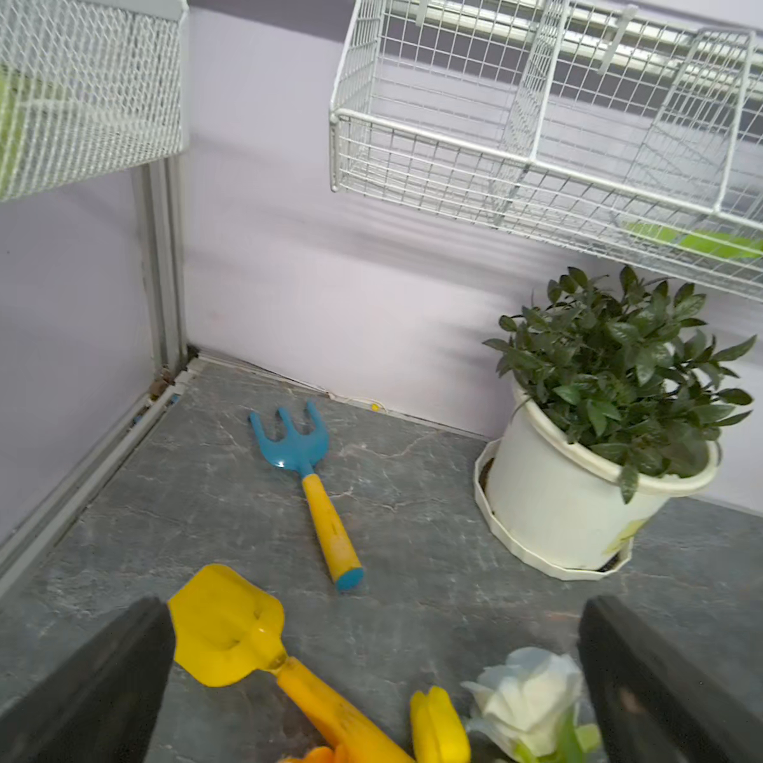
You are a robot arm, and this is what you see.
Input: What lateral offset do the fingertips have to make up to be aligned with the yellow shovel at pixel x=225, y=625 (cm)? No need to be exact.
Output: 10 cm to the left
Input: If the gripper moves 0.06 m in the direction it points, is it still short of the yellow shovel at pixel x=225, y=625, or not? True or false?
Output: true
